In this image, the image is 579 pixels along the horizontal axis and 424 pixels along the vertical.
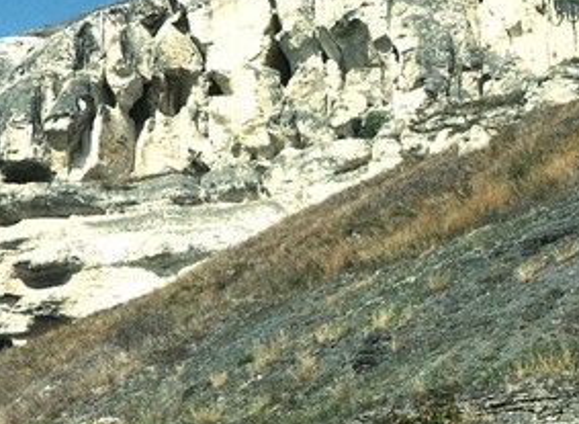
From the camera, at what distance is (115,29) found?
46912mm

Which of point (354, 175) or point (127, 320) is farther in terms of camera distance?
point (354, 175)

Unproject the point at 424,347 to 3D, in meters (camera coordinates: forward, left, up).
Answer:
(16.01, -1.74, -1.75)

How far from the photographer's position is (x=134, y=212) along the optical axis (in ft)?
134

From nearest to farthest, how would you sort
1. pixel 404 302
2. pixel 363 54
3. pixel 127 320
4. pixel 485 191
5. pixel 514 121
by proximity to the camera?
pixel 404 302, pixel 485 191, pixel 127 320, pixel 514 121, pixel 363 54

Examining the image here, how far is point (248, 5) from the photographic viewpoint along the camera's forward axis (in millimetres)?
46769

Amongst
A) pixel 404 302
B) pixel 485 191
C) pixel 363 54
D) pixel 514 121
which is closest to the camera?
pixel 404 302

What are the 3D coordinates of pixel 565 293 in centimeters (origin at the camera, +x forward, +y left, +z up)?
(1551, -341, -102)

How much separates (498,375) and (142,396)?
26.3ft

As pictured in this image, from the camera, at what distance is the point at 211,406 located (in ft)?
57.4

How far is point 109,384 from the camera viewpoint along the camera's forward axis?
22.2 meters

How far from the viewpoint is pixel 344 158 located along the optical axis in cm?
4006

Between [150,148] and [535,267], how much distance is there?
29612 millimetres

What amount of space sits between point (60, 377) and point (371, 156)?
1647 cm

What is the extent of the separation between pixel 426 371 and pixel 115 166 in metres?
30.6

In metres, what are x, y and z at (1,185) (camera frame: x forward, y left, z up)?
(44.61, 10.64, 0.99)

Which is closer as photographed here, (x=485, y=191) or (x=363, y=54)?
(x=485, y=191)

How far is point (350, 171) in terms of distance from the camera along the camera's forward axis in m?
39.5

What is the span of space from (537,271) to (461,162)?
14182mm

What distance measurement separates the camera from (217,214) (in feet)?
129

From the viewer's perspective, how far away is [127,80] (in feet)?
149

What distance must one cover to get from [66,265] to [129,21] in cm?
1170
